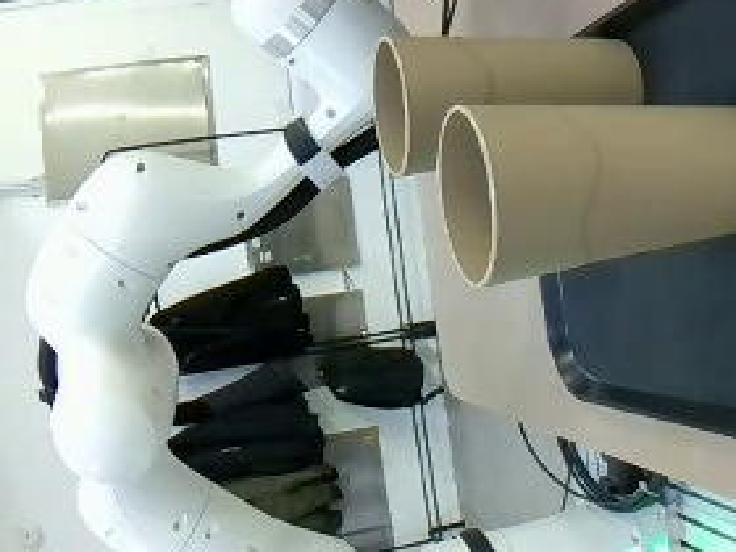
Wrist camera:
### Estimate the camera's range to pixel column 361, row 516. Answer in m.
4.3 m

### How far back from the lens is pixel column 3, row 256? Answer in m.
4.1 m

### checking depth order, pixel column 629, row 153 or pixel column 38, row 484 nearer the camera?
Pixel column 629, row 153

### Say the depth of pixel column 279, row 371. Answer in m.
4.1 m

### At what distance from the camera does pixel column 327, row 243 appear? Answer in m.
4.4 m

### Determine whether pixel column 324, row 240 is located at a distance greater than 3 m from the camera.
Yes

